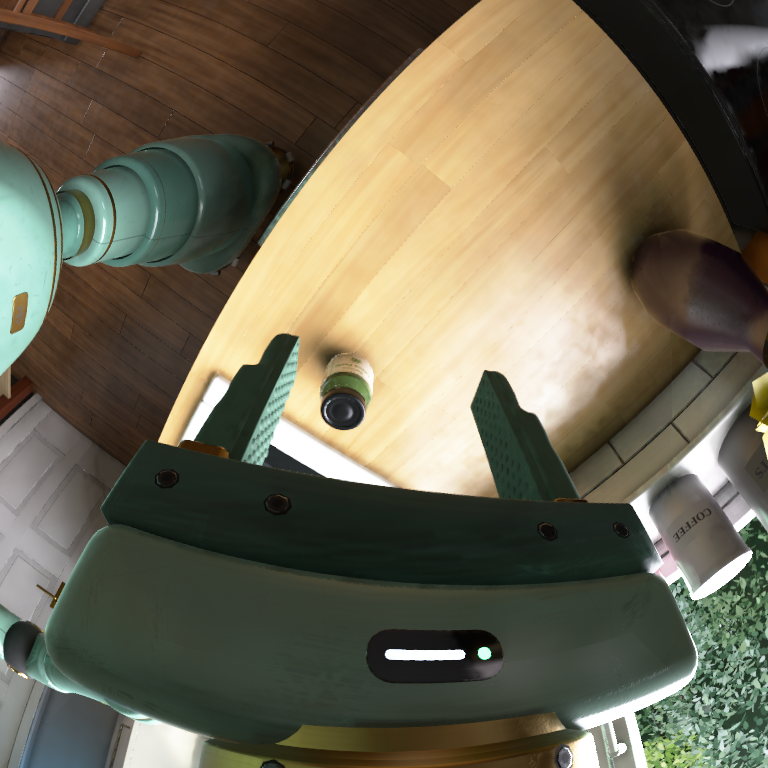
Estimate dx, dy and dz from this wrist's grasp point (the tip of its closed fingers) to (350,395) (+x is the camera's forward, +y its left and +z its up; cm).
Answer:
(22.6, 3.7, -1.6)

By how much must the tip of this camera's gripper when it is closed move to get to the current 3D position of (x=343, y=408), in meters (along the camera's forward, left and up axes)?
(0.234, 0.045, -0.031)

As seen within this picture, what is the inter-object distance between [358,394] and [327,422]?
4.7 centimetres

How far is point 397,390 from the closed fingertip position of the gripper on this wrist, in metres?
0.328

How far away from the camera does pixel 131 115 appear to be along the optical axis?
3.015 feet

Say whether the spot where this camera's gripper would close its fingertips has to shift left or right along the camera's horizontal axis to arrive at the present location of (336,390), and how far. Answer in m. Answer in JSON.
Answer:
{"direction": "left", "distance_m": 0.052}

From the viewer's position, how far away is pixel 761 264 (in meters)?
0.363

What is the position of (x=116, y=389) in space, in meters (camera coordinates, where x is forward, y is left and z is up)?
(1.554, 1.387, -0.029)

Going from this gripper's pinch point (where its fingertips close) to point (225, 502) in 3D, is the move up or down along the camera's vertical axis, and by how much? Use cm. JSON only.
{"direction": "down", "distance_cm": 2.4}

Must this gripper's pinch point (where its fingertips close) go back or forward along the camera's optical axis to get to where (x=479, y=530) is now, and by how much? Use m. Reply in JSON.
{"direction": "back", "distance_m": 0.092}

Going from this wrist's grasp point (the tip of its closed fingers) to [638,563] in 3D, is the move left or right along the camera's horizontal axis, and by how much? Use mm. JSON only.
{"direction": "right", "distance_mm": 50}

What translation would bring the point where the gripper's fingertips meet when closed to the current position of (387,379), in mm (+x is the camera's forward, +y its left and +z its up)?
(319, -2, 1)

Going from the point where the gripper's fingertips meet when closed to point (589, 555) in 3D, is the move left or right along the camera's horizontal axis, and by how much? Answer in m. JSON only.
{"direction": "right", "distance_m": 0.037}

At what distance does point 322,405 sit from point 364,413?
45mm

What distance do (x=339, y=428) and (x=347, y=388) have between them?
47mm

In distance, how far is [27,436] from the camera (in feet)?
4.587

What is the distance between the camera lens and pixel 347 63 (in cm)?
89.9

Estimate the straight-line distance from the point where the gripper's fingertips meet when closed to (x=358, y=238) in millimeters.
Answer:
278

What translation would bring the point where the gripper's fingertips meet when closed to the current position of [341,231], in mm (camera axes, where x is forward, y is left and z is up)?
(225, 49, 163)

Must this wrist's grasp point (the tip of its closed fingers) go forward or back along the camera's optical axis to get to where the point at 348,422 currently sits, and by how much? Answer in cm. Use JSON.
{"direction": "forward", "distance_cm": 24.4}
